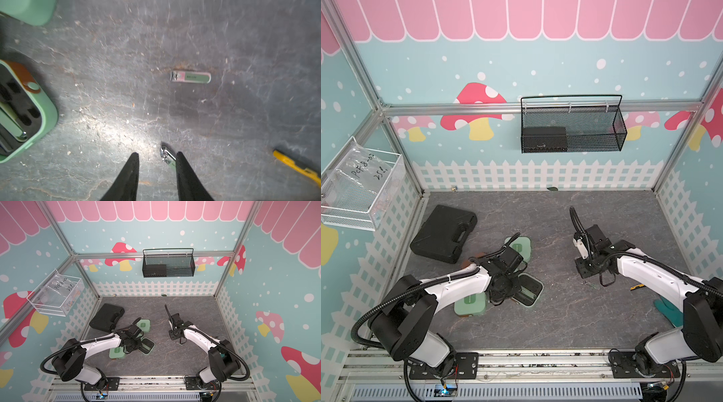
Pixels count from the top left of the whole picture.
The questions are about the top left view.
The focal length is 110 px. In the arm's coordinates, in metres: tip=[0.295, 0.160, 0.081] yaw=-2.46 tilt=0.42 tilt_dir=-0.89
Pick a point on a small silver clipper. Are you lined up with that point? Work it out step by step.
Small silver clipper: at (167, 157)
Spot straight below the gripper: (158, 131)
Gap right in the picture ≈ 0.014 m
Gap up in the picture ≈ -0.037 m
Picture right, in the arm's axes = (cos(yaw), sin(yaw)) = (cos(-2.46), sin(-2.46)) = (-0.777, -0.630)
Picture up, in the arm's axes = (-sin(yaw), cos(yaw)) = (0.630, -0.777)
Move = gap right × picture right + gap up × picture up = 0.014 × (-0.777, -0.630) + (-0.037) × (0.630, -0.777) = (-0.034, 0.020) m
Goal = tip + move = (0.295, 0.160) + (-0.034, 0.020) = (0.261, 0.180) m
Length of the move = √((-0.034)² + 0.020²) = 0.039 m
Lined up (within 0.02 m)? 0.039 ≥ 0.02, so no
